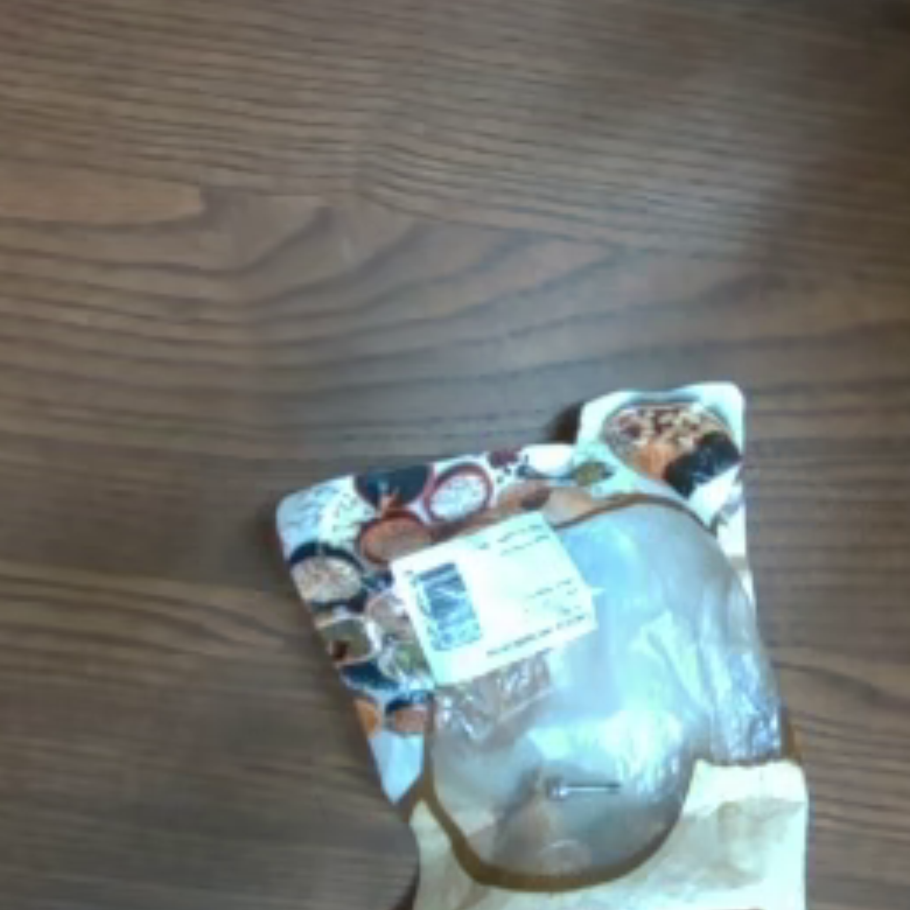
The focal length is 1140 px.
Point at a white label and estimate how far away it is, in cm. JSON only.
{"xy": [498, 596], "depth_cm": 31.7}
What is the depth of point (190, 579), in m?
0.36
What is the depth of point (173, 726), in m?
0.36
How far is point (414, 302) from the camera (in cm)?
36.0
